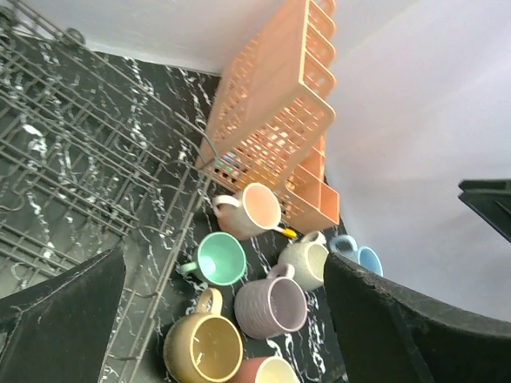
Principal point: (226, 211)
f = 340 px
[request] What is the vector from the point where the gripper's fingertips close together to the lilac mug? Camera axes: x right, y down, z forward. Unit: cm.
[reply] (6.0, 15.1, 39.8)
